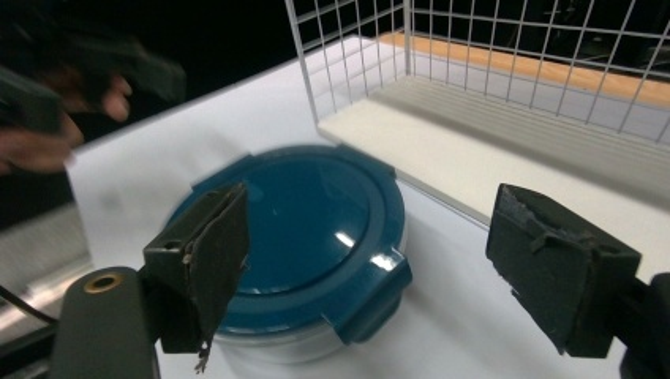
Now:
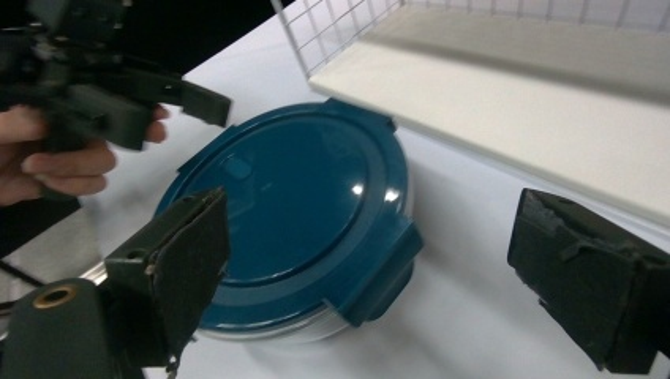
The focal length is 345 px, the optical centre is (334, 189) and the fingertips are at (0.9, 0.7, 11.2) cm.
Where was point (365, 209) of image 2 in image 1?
[365, 241]
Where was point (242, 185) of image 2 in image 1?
[255, 208]
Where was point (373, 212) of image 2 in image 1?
[372, 245]
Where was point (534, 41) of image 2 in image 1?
[518, 124]
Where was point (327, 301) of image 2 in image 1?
[325, 316]
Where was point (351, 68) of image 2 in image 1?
[357, 121]
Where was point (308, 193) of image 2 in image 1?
[315, 222]
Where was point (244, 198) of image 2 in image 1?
[255, 219]
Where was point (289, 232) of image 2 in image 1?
[294, 254]
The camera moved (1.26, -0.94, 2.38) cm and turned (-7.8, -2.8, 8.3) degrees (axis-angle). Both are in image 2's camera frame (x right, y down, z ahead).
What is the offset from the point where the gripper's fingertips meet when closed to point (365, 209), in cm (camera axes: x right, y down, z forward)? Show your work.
Same point in image 1: (365, 241)
Lens distortion: small
Without the rotation = (365, 241) rotated by (7.8, 2.8, -8.3) degrees = (385, 188)
Parallax in y = 188 - 209 = -21 px
Pixels from centre = 188 - 189 = -1 px
Depth = (focal length · move down - pixels from centre · move ahead) / parallax = (345 · (-0.94) - (-1) · 2.38) / (-21) = (-324.3 - (-2.38)) / (-21) = -321.92 / (-21) = 15.3 cm
Right of the camera = (x - centre x) · depth / focal length = (365 - 334) · 15.3 / 345 = 1.4 cm
Down from the camera = (y - centre y) · depth / focal length = (209 - 189) · 15.3 / 345 = 0.9 cm
Offset = (right, down, depth) - fingertips = (1.4, 0.9, 15.3) - (0.9, 0.7, 11.2) = (0.5, 0.2, 4.1) cm
If I closed now, would that point be between the fingertips? no
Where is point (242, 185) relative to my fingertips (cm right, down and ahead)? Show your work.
Same point in image 1: (255, 208)
Lens distortion: small
Without the rotation = (255, 208) rotated by (7.8, 2.8, -8.3) degrees = (273, 171)
Parallax in x = 273 - 242 = 31 px
Pixels from centre = 273 - 334 = -61 px
Depth = (focal length · move right - pixels from centre · move ahead) / parallax = (345 · 1.26 - (-61) · 2.38) / 31 = (434.7 - (-145.18)) / 31 = 579.88 / 31 = 18.7 cm
Right of the camera = (x - centre x) · depth / focal length = (242 - 334) · 18.7 / 345 = -5.0 cm
Down from the camera = (y - centre y) · depth / focal length = (185 - 189) · 18.7 / 345 = -0.2 cm
Offset = (right, down, depth) - fingertips = (-5.0, -0.2, 18.7) - (0.9, 0.7, 11.2) = (-5.9, -0.9, 7.5) cm
If I closed now, would that point be between the fingertips? no
